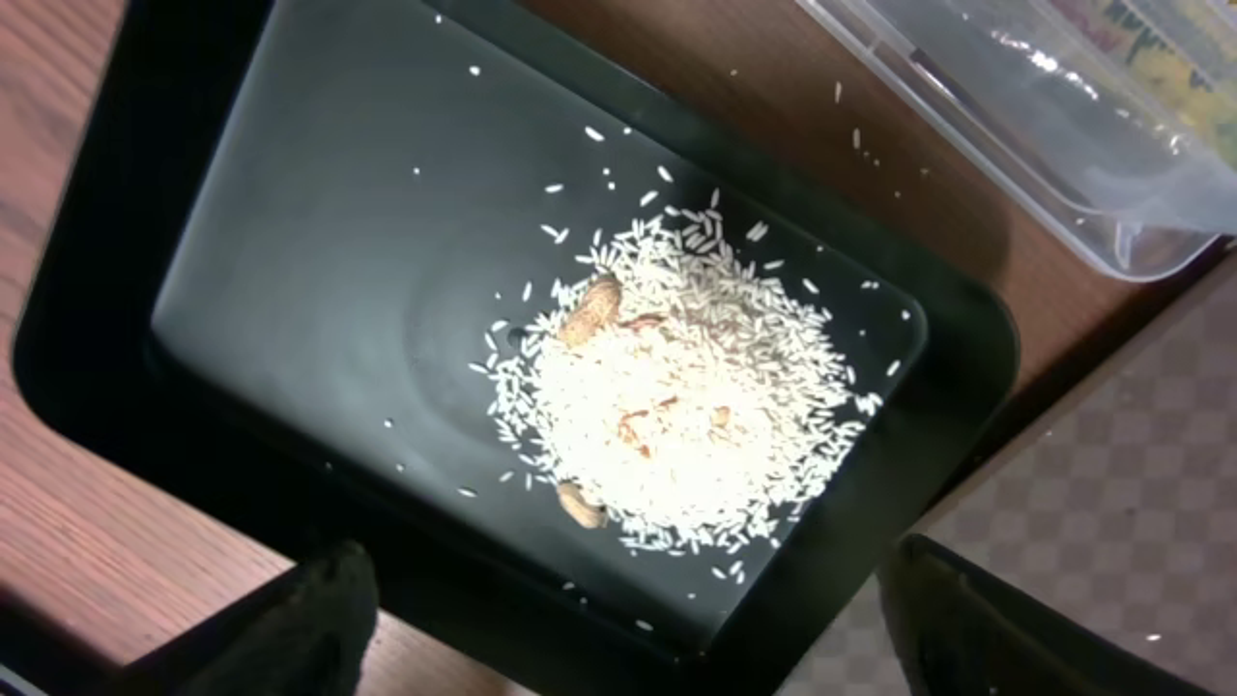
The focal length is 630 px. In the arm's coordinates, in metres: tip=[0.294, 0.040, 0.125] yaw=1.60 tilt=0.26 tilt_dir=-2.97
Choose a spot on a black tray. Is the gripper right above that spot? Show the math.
Black tray: at (341, 238)
Going straight down, the gripper lands at: (635, 376)
Error right in the picture ≈ -0.106 m
Error up in the picture ≈ 0.046 m
Picture right, in the arm's axes = (cos(yaw), sin(yaw)) = (cos(1.60), sin(1.60)) = (-0.029, 1.000)
Picture up, in the arm's axes = (-sin(yaw), cos(yaw)) = (-1.000, -0.029)
Move = error right × picture right + error up × picture up = -0.106 × (-0.029, 1.000) + 0.046 × (-1.000, -0.029) = (-0.043, -0.107) m
New position = tip + move = (0.294, 0.040) + (-0.043, -0.107) = (0.251, -0.067) m
Distance to move = √((-0.043)² + (-0.107)²) = 0.115 m
Lined up (within 0.02 m)? 0.115 ≥ 0.02, so no
